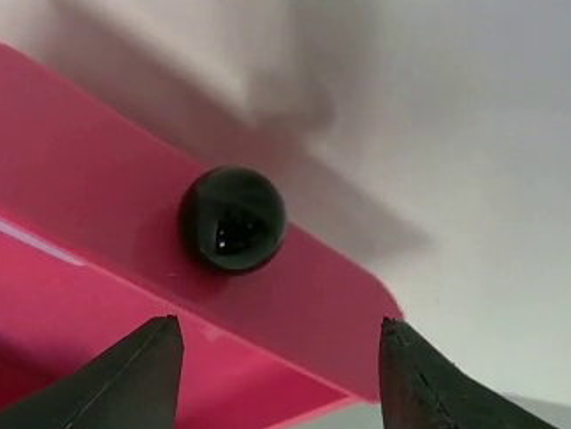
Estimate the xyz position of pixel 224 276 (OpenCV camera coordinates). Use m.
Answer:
(-0.017, 0.018, 0.195)

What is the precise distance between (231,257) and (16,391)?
19.8 centimetres

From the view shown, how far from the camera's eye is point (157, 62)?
0.23 m

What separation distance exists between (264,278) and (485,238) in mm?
104

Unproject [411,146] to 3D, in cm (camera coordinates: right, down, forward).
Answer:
(4.2, -2.2, 23.0)

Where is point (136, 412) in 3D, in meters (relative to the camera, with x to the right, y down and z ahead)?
(-0.024, 0.032, 0.110)

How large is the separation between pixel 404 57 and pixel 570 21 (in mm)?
45

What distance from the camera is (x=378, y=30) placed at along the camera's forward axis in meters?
0.19

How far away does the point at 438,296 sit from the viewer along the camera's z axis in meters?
0.33

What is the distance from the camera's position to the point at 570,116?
0.640 feet

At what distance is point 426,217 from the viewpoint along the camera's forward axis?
266 mm

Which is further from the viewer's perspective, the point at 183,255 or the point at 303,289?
the point at 303,289

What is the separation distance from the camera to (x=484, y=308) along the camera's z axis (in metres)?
0.33

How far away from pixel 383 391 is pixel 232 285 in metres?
0.07

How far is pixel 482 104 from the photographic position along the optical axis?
20.1 centimetres

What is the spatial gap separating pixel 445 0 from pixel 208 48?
0.252 feet

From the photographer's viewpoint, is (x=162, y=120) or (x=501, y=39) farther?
(x=162, y=120)

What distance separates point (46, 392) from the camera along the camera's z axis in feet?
0.33

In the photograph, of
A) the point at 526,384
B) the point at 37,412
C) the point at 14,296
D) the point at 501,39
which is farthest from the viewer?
the point at 526,384

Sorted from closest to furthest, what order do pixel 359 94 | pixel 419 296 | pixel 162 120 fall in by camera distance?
pixel 359 94 → pixel 162 120 → pixel 419 296

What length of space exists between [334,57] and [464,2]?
44mm

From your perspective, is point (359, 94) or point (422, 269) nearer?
point (359, 94)

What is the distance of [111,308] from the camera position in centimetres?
29.3
